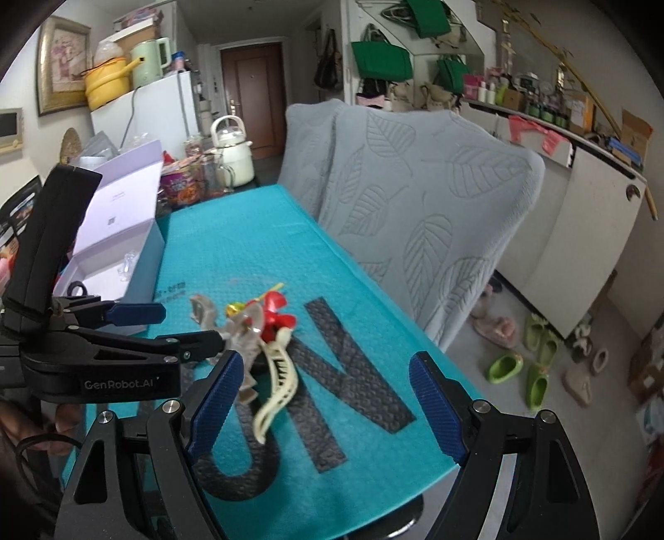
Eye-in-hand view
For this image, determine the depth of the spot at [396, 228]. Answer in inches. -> Roughly 16.3 inches.
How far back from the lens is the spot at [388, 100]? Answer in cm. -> Roughly 152.9 centimeters.
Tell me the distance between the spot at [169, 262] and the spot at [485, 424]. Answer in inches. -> Roughly 17.6 inches.
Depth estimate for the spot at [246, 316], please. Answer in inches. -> Roughly 8.8 inches.
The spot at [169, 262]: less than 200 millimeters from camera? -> Nope.
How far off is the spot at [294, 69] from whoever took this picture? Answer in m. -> Roughly 2.580 meters.
